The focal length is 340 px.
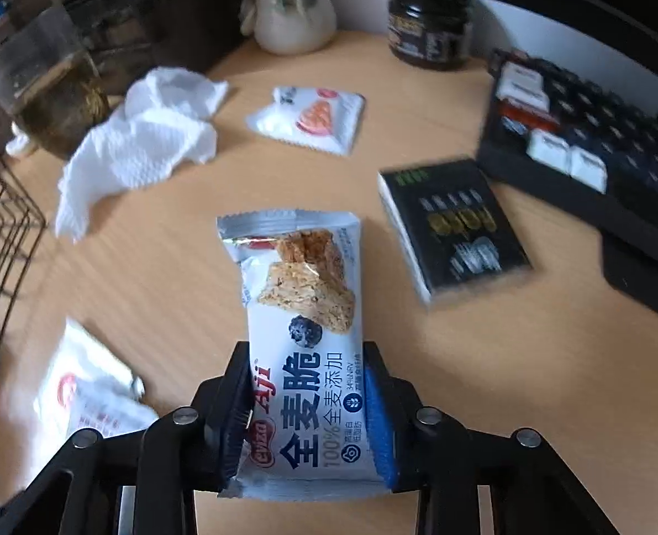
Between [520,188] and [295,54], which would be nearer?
[520,188]

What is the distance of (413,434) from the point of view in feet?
0.245

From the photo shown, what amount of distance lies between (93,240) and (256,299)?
0.449 feet

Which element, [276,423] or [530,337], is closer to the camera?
[276,423]

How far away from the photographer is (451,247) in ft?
0.410

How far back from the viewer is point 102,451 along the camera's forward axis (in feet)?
0.192

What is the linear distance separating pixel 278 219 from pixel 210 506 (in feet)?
0.386

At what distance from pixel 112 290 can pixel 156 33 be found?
186mm

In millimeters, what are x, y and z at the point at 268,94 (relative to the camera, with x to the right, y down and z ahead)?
(-41, -121, 215)

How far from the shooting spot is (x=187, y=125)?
178 mm

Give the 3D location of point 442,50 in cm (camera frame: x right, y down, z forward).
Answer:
(8.4, -15.3, 19.8)

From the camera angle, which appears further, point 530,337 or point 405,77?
point 405,77

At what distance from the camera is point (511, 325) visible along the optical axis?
0.420ft

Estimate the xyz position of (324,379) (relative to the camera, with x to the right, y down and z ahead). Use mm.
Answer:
(-1, 34, 99)

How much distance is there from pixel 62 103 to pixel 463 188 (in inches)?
10.66

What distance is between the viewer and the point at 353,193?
16.6cm

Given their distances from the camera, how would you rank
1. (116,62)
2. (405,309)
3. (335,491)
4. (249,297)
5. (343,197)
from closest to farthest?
(335,491)
(249,297)
(405,309)
(343,197)
(116,62)

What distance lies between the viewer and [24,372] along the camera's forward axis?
0.439ft

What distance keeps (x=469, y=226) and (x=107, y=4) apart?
274 mm

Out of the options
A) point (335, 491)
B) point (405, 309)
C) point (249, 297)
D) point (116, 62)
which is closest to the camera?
point (335, 491)

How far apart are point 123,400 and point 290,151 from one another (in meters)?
0.156

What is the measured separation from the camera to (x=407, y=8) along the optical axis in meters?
0.183

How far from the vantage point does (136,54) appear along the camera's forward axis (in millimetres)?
193
